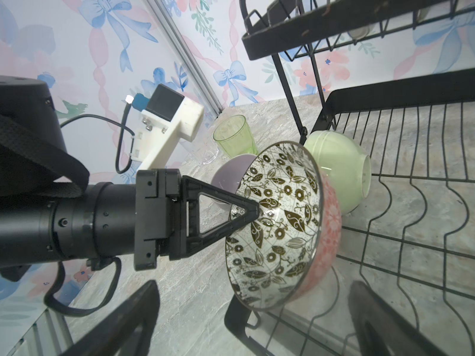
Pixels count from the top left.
Q: With pixel columns counted from the left edge, is the pale green ceramic bowl at column 339, row 156's column minus the centre column positive or negative?
A: Positive
Q: The pale green ceramic bowl at column 339, row 156 sits toward which compass direction, east or west, if this photo was taken with the camera level and looking south?
A: West
